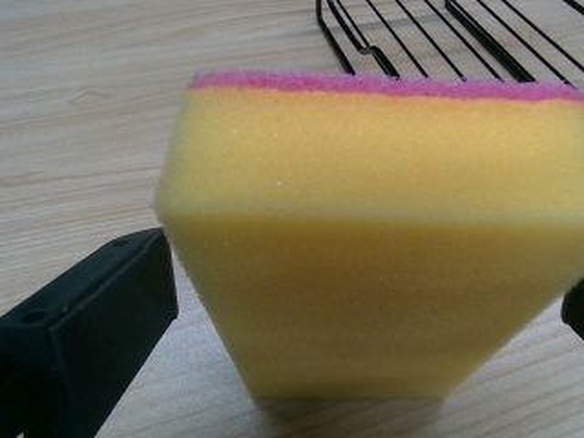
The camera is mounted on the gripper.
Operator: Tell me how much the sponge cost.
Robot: The photo can't show what the sponge cost, as there is no price visible.
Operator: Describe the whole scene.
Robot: A yellow sponge with a pink scouring layer on top fills much of the view, with black gripper fingers on either side of it. Behind it, part of a black wire rack is visible on a light wood-look surface.
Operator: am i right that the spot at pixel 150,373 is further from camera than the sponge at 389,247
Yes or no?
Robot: yes
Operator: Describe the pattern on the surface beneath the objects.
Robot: The surface has a pale wood-grain pattern with fine streaks running along it.
